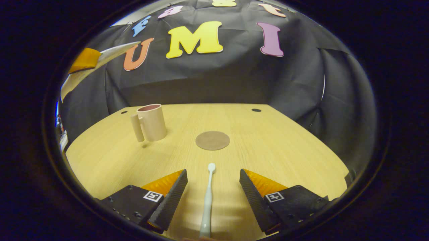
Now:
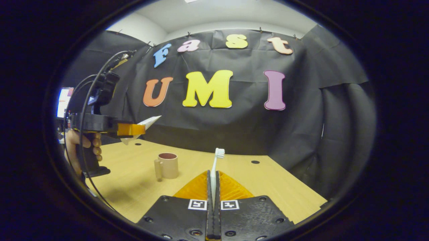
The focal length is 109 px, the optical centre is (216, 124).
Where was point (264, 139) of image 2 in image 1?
[262, 86]
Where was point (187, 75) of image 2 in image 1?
[169, 32]
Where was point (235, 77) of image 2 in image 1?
[224, 26]
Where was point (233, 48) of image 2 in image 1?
[220, 6]
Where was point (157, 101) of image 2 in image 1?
[138, 62]
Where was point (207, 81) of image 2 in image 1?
[192, 32]
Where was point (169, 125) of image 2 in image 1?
[153, 81]
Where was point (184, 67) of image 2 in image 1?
[166, 27]
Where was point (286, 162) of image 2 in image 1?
[290, 113]
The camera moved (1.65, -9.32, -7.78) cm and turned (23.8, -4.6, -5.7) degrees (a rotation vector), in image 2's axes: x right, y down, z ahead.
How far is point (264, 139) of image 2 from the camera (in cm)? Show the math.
In image 1: (262, 86)
Lens distortion: too large to triangulate
Depth ≈ 68.4 cm
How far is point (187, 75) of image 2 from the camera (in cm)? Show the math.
In image 1: (169, 32)
Lens distortion: too large to triangulate
Depth ≈ 76.5 cm
